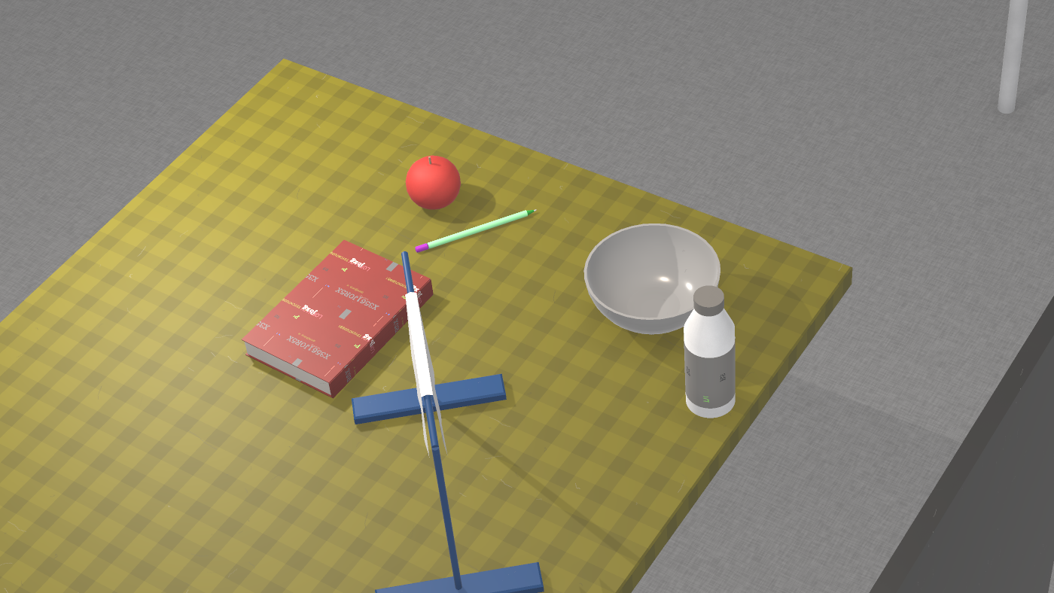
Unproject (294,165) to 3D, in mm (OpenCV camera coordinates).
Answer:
(-276, -155, 2402)

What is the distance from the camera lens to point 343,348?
215.2 centimetres

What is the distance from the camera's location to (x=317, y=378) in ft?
6.998

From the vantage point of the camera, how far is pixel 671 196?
3321 millimetres

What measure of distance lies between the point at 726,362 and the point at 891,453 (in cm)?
95.4

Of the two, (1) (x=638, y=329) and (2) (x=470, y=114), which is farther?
(2) (x=470, y=114)

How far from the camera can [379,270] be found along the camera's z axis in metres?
2.231

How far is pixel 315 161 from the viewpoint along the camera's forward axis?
2404 millimetres

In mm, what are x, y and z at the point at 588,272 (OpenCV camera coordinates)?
(66, -25, 2165)

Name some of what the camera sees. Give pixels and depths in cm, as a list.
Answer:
- bowl (650,276): 221.6 cm
- bottle (709,355): 201.0 cm

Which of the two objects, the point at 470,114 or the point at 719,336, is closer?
the point at 719,336

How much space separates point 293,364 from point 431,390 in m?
0.349

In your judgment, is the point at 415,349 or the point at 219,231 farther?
the point at 219,231

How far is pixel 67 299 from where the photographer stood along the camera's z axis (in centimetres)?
227.2

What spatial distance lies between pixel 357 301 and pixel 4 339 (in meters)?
0.397

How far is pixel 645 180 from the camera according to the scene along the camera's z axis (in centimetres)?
335.2

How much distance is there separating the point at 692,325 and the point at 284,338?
45.5cm

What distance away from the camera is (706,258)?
218.0cm
